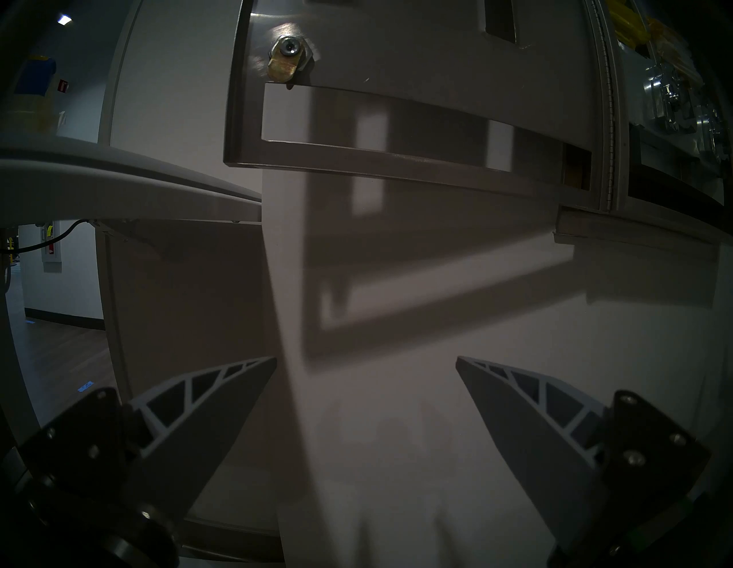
**whats closer to the camera the spot at (436,149) or the steel dispenser door at (396,47)
Tell me briefly.**
Closer: the steel dispenser door at (396,47)

**Any idea how far the spot at (331,309) is from the steel dispenser door at (396,47)? Tell me briefly.**
Just about 213 mm.

**Tell me how far into the scene the spot at (331,309) sits, measured from the camera. Tell me briefly.**
Estimated at 266 mm.

**What's the depth to the spot at (463,522)? Answer in a sentence.**
I'd say 331 mm.

**What depth would a depth sensor at the camera report for the spot at (148,368)? Answer in a sentence.**
It's 425 mm away.

**Depth-wise, the spot at (320,412) or the spot at (191,277): which comes first? Answer in a sentence.**
The spot at (320,412) is closer to the camera.

**I'd like to know the distance between the spot at (148,368) and the spot at (436,149). Tell me briefly.**
Best guess: 541 mm.

